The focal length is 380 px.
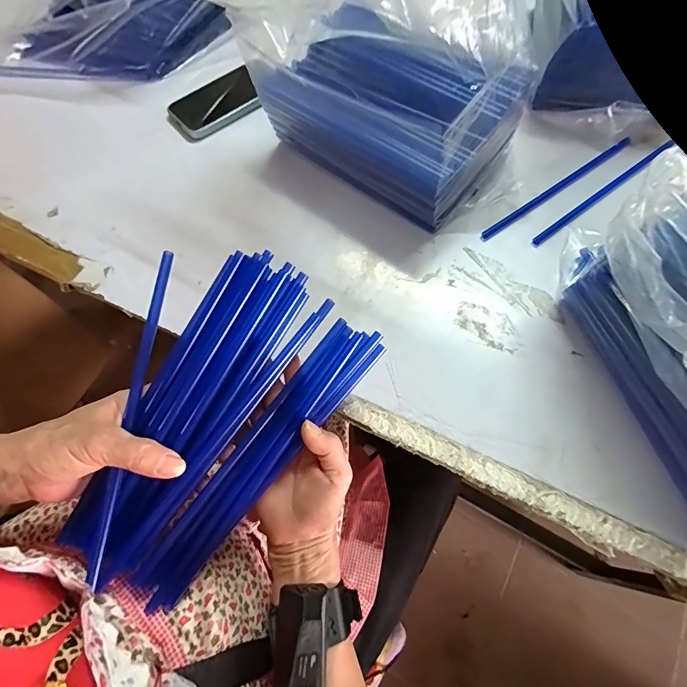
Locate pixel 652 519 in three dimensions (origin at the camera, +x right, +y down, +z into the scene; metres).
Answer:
(0.259, 0.147, 0.317)

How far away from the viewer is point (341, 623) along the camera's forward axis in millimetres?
284

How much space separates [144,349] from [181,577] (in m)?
0.170

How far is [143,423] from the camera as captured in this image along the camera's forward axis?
276 mm

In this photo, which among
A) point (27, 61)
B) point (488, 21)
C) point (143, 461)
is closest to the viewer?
point (143, 461)

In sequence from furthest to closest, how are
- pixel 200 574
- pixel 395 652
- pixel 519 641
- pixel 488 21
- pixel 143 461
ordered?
pixel 519 641
pixel 395 652
pixel 488 21
pixel 200 574
pixel 143 461

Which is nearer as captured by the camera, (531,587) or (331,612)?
(331,612)

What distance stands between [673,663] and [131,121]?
1.521 metres

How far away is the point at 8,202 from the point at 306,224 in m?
0.377

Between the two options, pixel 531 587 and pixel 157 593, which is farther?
pixel 531 587

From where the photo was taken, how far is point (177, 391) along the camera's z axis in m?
0.282

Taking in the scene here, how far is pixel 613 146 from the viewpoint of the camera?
47.6cm

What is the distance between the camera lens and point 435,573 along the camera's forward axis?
0.968 metres

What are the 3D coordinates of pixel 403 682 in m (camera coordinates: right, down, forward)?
(0.134, 0.757, 0.845)

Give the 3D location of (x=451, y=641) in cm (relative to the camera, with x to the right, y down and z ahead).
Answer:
(26.2, 72.1, 91.6)

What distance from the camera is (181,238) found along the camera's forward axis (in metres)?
0.451

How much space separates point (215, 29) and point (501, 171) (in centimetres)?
49.3

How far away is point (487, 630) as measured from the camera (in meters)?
0.925

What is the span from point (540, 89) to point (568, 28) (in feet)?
0.221

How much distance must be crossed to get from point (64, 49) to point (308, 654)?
75.9cm

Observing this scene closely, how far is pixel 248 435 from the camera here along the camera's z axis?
296 millimetres

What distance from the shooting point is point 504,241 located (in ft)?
1.408

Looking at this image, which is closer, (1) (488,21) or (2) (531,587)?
(1) (488,21)
